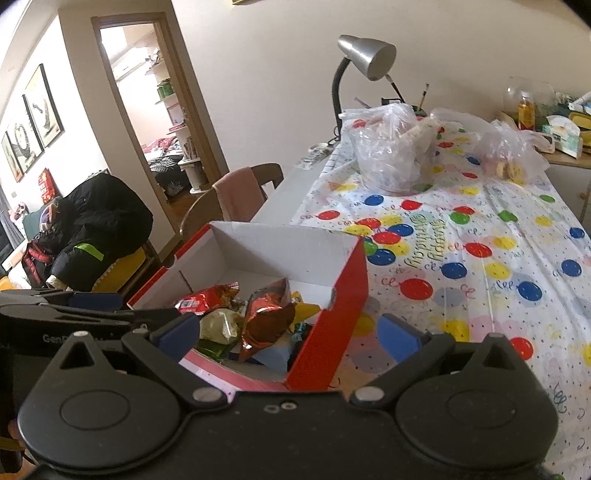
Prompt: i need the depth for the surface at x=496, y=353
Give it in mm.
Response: 68

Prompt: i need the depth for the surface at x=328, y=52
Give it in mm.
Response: 841

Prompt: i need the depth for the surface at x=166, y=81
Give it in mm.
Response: 2352

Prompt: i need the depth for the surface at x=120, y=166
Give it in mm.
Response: 1710

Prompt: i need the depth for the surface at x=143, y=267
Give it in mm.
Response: 1852

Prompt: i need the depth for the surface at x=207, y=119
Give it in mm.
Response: 2539

